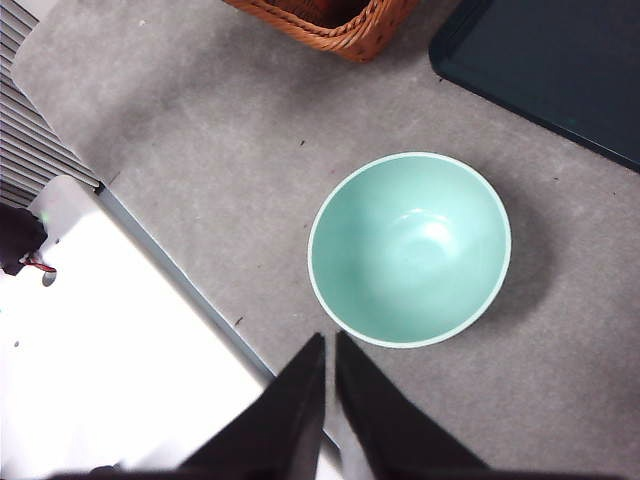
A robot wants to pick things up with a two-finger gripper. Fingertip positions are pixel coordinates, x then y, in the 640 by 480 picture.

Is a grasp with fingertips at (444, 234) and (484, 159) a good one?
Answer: Yes

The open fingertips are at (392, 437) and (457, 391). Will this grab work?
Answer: No

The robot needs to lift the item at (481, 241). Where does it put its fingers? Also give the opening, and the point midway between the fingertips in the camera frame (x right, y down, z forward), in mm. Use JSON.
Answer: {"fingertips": [[325, 321], [379, 280]], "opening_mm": 46, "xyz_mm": [16, 42, 300]}

